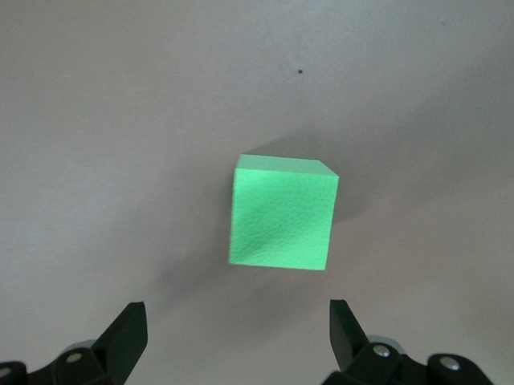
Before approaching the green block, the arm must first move 24mm to the right and 58mm up.
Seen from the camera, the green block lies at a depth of 164mm.
